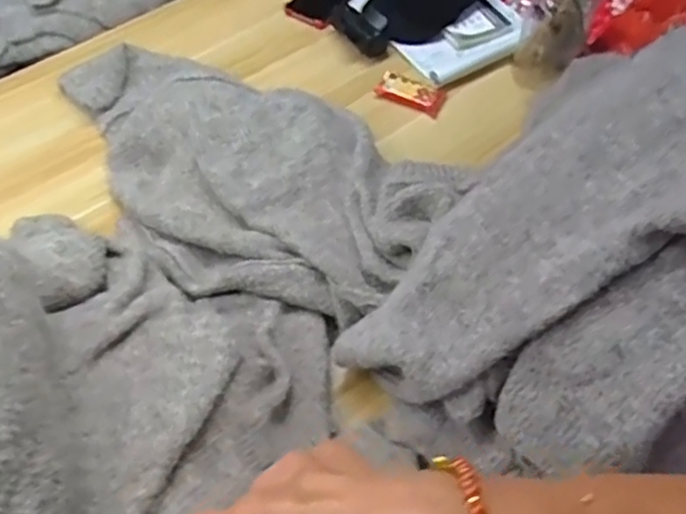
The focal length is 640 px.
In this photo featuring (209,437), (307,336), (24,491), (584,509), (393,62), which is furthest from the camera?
(393,62)

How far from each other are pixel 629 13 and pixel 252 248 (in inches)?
28.53

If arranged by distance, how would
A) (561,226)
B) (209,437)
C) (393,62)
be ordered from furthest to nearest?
(393,62)
(561,226)
(209,437)

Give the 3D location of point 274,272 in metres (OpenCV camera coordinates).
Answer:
(-0.073, 0.016, 0.683)

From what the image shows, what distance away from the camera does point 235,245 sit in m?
0.717

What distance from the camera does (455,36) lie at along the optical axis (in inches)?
37.30

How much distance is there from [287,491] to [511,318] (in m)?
0.319

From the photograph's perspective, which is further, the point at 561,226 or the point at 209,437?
the point at 561,226

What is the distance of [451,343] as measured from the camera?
570 mm

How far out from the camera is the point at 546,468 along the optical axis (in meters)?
0.549

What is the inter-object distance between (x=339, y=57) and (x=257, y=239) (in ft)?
1.216

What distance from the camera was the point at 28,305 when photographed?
48.3cm

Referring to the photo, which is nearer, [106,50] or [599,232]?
[599,232]

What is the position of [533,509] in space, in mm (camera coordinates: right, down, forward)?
(76, 101, 257)

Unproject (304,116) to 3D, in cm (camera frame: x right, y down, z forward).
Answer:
(-4.7, -17.3, 79.2)

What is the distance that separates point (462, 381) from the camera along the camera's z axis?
0.560 m

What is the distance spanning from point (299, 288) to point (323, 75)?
39.9 centimetres

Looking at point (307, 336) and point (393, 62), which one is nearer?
point (307, 336)

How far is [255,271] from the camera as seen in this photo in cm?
68.6

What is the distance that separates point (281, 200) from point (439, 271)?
229mm

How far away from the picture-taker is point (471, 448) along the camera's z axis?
0.606 m

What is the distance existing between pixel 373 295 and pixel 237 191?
206mm

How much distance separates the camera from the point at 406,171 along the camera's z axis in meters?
0.692
